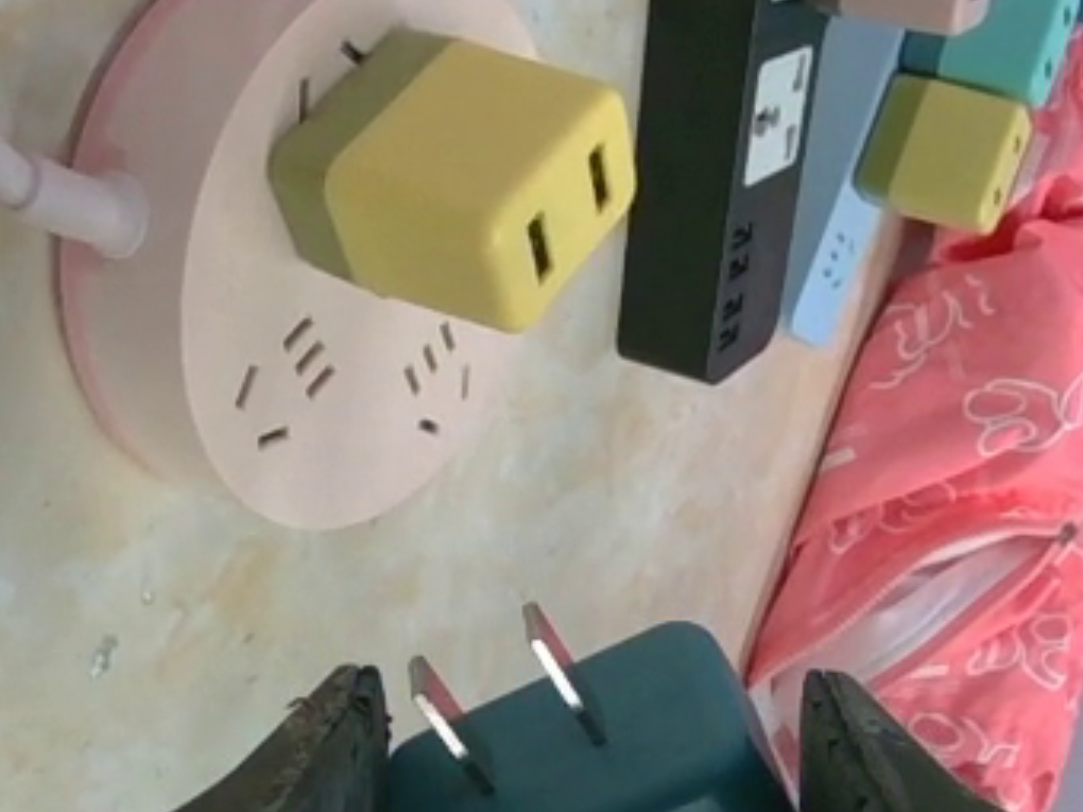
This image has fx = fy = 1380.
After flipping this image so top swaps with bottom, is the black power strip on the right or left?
Right
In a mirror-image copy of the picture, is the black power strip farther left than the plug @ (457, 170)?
Yes
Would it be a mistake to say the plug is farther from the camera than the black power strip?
Yes
